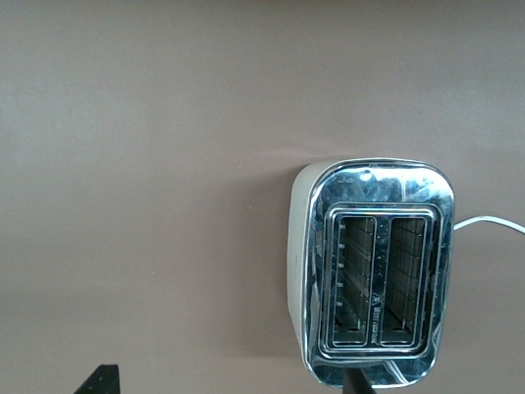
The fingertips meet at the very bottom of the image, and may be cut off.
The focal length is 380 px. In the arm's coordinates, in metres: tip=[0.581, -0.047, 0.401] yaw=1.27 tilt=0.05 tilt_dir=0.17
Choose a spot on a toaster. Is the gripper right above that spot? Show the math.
Toaster: at (375, 270)
Going straight down, the gripper lands at: (243, 234)
Gap right in the picture ≈ 0.137 m
Gap up in the picture ≈ -0.012 m
Picture right, in the arm's axes = (cos(yaw), sin(yaw)) = (cos(1.27), sin(1.27)) = (0.296, 0.955)
Picture up, in the arm's axes = (-sin(yaw), cos(yaw)) = (-0.955, 0.296)
Move = gap right × picture right + gap up × picture up = 0.137 × (0.296, 0.955) + (-0.012) × (-0.955, 0.296) = (0.052, 0.127) m
Goal = tip + move = (0.581, -0.047) + (0.052, 0.127) = (0.633, 0.080) m
Distance to move = √(0.052² + 0.127²) = 0.137 m
Lined up (within 0.02 m)? 0.137 ≥ 0.02, so no
